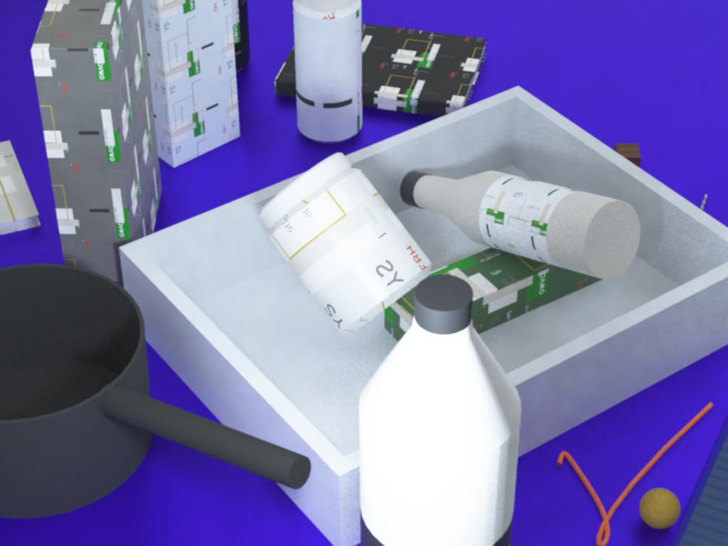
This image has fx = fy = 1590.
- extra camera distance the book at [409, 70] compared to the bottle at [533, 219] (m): 0.34
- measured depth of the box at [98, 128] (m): 1.19
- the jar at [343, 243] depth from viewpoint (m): 1.15
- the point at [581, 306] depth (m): 1.29
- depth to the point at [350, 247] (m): 1.15
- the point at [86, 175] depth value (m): 1.22
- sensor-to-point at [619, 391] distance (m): 1.19
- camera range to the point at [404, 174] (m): 1.36
